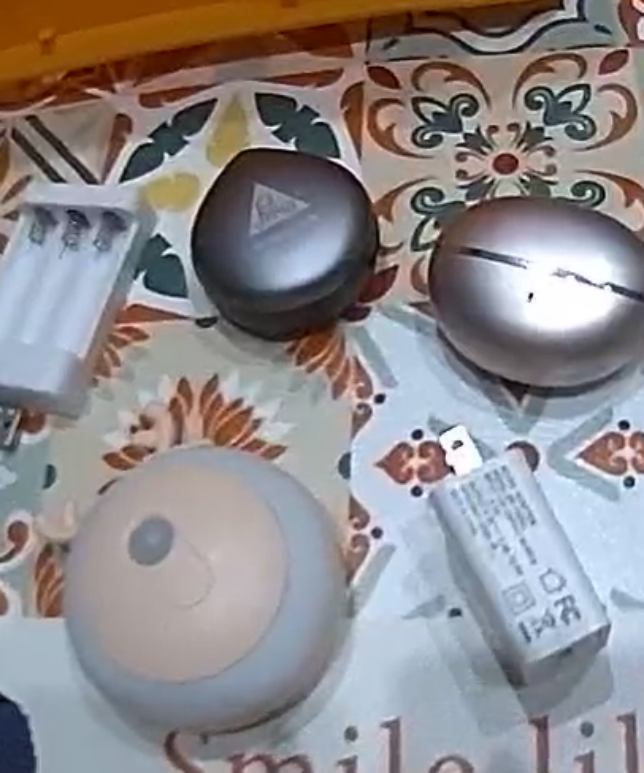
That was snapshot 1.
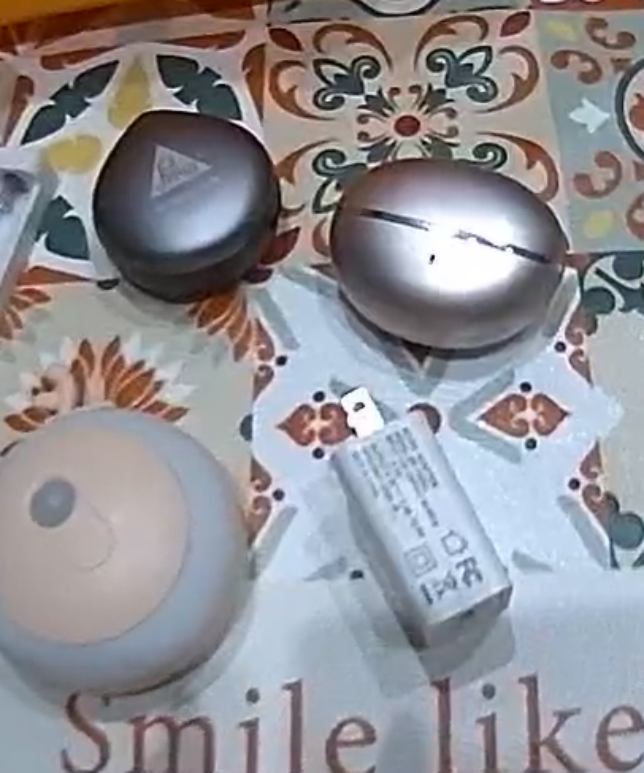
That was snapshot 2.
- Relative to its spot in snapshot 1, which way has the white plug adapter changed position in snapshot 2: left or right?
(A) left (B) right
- A
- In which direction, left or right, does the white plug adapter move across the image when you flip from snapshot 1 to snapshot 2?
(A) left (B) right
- A
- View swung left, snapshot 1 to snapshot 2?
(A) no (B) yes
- A
